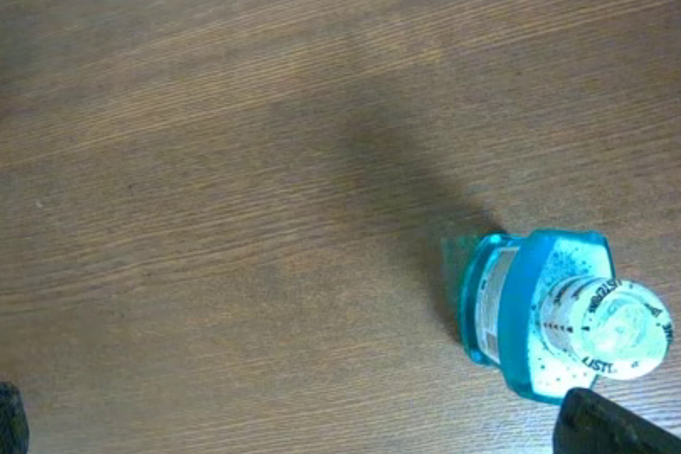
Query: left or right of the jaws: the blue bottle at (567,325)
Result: right
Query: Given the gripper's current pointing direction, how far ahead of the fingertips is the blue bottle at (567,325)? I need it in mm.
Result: 77
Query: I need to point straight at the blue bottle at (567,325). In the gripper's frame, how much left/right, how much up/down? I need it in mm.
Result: right 92, then down 37
